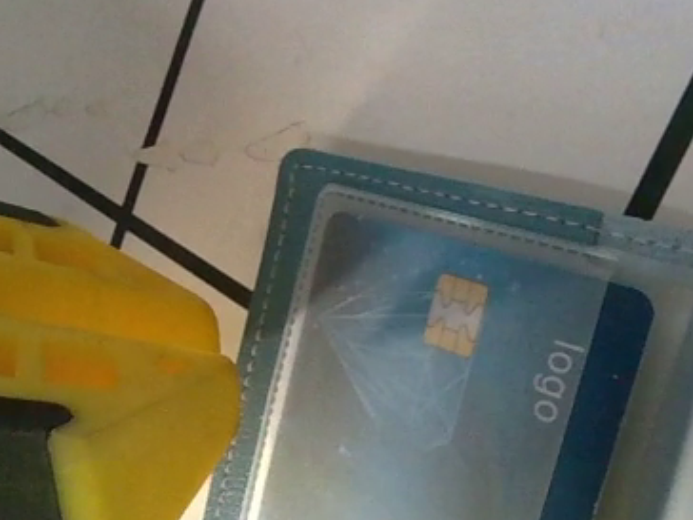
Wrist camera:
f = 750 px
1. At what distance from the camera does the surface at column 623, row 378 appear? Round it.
about 0.10 meters
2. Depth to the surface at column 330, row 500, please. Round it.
about 0.12 meters
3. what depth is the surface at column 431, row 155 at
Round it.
about 0.12 meters
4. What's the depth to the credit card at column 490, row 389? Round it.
about 0.11 meters
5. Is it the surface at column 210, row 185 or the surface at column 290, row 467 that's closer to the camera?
the surface at column 290, row 467
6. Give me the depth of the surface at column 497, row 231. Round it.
about 0.11 meters
